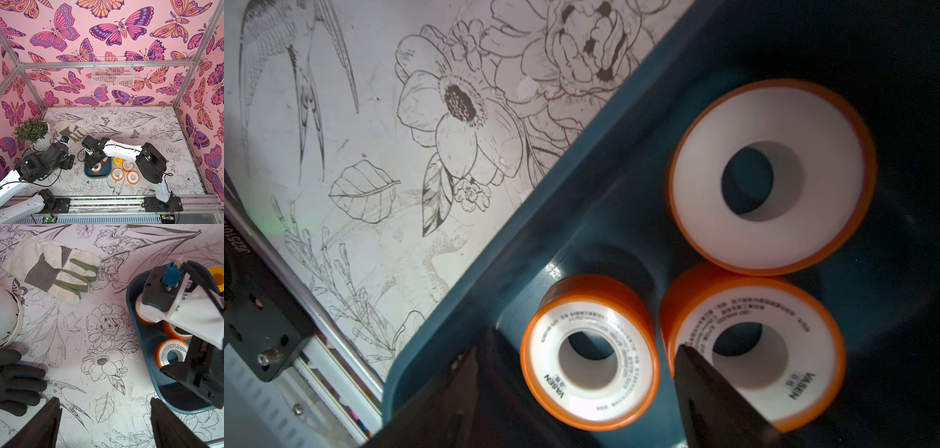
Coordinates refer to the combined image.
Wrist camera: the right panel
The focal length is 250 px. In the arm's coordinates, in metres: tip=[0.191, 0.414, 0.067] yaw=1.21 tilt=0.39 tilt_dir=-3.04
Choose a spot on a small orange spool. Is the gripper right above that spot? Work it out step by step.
Small orange spool: at (590, 372)
Going straight down, the gripper lands at: (586, 330)
Gap right in the image ≈ 0.001 m
Gap up in the image ≈ -0.030 m
Image right, in the arm's axes = (cos(yaw), sin(yaw)) = (cos(1.21), sin(1.21)) = (0.353, 0.936)
Image up, in the arm's axes = (-sin(yaw), cos(yaw)) = (-0.936, 0.353)
Move = gap right × image right + gap up × image up = 0.001 × (0.353, 0.936) + (-0.030) × (-0.936, 0.353) = (0.028, -0.010) m
Target = tip + move = (0.191, 0.414) + (0.028, -0.010) = (0.219, 0.404) m
Distance to move = √(0.028² + (-0.010)²) = 0.030 m
Lined up (within 0.02 m)? 0.030 ≥ 0.02, so no
